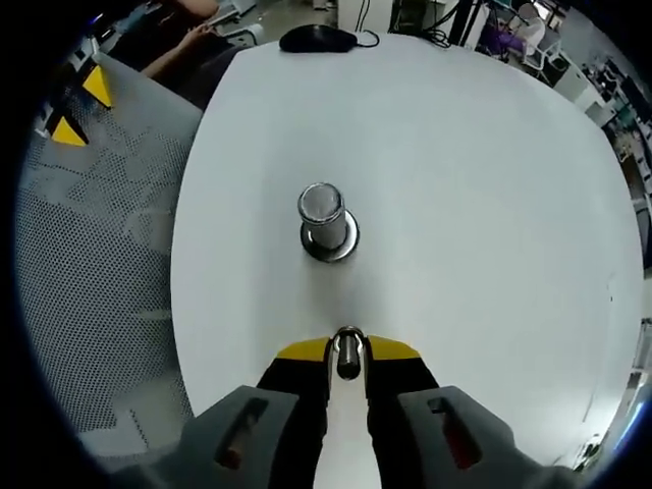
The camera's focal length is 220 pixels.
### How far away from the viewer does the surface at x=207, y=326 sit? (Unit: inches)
5.5 in

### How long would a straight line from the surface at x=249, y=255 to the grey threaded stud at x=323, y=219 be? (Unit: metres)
0.091 m

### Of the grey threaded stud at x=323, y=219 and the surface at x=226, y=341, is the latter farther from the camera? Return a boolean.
true

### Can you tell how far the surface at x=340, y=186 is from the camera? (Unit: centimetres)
16.0 cm

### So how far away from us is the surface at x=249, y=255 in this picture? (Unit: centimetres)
15.0 cm

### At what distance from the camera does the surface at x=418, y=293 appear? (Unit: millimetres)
140 mm

